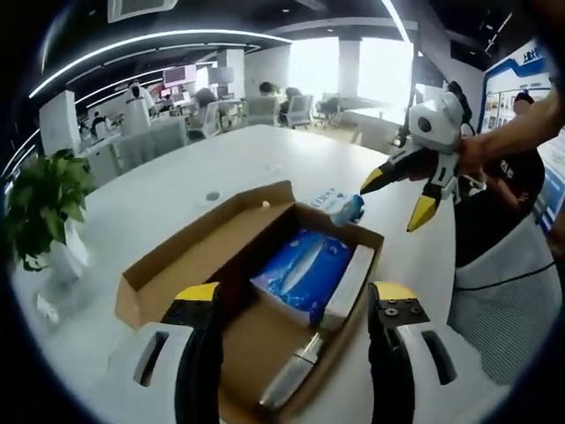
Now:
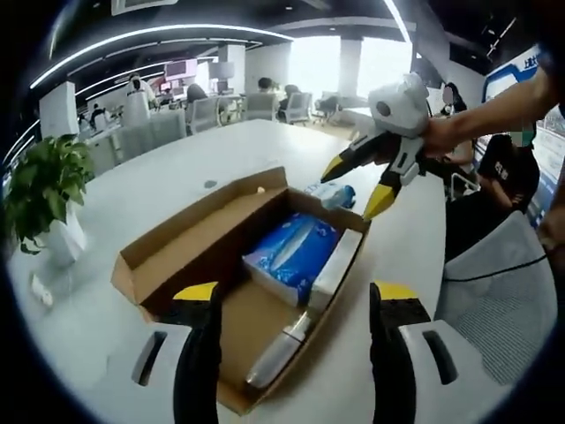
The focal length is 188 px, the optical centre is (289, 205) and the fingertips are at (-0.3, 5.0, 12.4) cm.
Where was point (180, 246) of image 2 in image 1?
[183, 266]
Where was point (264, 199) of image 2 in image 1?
[271, 216]
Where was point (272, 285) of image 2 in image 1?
[282, 307]
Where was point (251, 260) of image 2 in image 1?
[259, 283]
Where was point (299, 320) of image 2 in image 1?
[311, 341]
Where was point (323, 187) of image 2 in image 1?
[331, 199]
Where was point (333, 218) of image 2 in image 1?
[343, 235]
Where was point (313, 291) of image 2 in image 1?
[326, 315]
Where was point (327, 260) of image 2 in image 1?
[340, 280]
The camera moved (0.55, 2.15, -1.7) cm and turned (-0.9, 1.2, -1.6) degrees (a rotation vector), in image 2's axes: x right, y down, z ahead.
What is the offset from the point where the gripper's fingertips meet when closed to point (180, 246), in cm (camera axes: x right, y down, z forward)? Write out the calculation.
In image 1: (183, 266)
Lens distortion: too large to triangulate
Depth ≈ 27.2 cm
Right of the camera ≈ -18.4 cm
Down from the camera ≈ 6.8 cm
From the fingertips = (right, down, depth) - fingertips = (-18.4, 6.8, 27.2) - (-0.3, 5.0, 12.4) = (-18.1, 1.8, 14.8) cm
Between the fingers? no
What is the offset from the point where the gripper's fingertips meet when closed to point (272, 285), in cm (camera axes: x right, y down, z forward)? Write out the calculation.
In image 1: (282, 307)
Lens distortion: too large to triangulate
Depth ≈ 23.6 cm
Right of the camera ≈ -2.3 cm
Down from the camera ≈ 10.8 cm
From the fingertips = (right, down, depth) - fingertips = (-2.3, 10.8, 23.6) - (-0.3, 5.0, 12.4) = (-2.0, 5.8, 11.2) cm
Between the fingers? no
